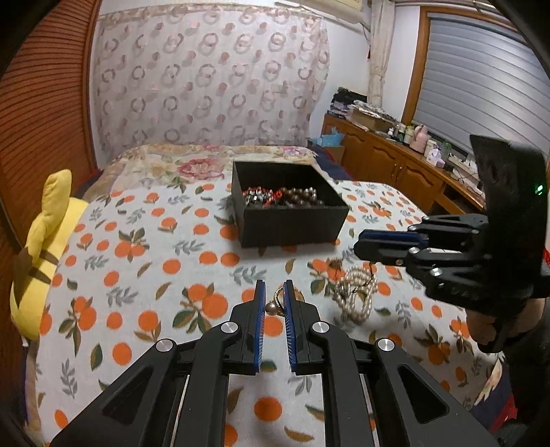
Seen from the camera, the point at (289, 84) lies at a depth of 1.70 m.
Seen from the camera, the point at (398, 104) lies at a depth of 1.53 m.
Seen from the camera, the point at (334, 356) lies at a depth of 0.06 m.
Seen from the camera, the point at (400, 283) lies at a depth of 0.24 m.
Seen from the camera, the point at (341, 357) lies at a depth of 0.06 m.
Seen from the camera, the point at (224, 121) lies at a depth of 1.80 m.
In this image, the depth of the point at (335, 144) is roughly 1.83 m.
